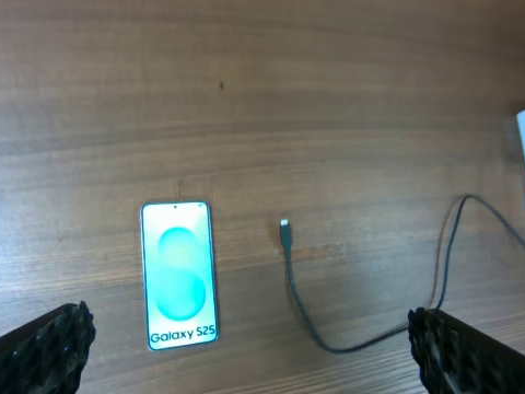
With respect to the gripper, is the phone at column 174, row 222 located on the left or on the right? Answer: Left, that's it.
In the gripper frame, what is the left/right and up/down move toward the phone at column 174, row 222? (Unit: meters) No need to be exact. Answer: Move 0.08 m left and 0.11 m down.
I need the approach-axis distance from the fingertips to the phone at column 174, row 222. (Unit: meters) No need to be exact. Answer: The phone at column 174, row 222 is 0.25 m ahead.
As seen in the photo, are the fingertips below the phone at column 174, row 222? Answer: Yes.
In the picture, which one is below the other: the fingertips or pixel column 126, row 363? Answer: In the picture, pixel column 126, row 363 is below the fingertips.
